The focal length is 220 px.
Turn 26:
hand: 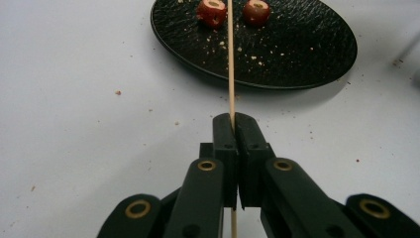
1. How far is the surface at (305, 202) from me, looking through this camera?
Looks like 5.4 centimetres.
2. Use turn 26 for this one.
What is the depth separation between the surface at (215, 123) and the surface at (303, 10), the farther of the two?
The surface at (303, 10) is 16.1 centimetres farther back.
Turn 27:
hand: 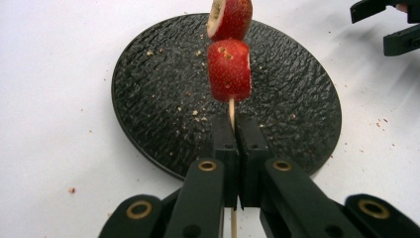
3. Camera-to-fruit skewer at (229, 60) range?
Close to 9.4 centimetres.
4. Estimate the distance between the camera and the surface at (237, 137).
Depth: 8.9 centimetres.
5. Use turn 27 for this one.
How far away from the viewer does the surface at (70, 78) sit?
I'd estimate 20.2 centimetres.
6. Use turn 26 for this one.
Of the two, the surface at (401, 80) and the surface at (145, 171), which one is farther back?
The farther one is the surface at (401, 80).
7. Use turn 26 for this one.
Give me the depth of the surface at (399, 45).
Somewhere near 26.1 centimetres.
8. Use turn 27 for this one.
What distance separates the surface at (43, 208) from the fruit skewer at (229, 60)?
15.4 centimetres or so.
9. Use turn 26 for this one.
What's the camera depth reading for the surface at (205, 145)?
The depth is 9.1 centimetres.
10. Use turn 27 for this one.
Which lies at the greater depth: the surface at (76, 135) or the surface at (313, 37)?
Probably the surface at (313, 37).
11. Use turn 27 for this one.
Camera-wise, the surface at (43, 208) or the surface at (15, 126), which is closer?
The surface at (43, 208), it seems.
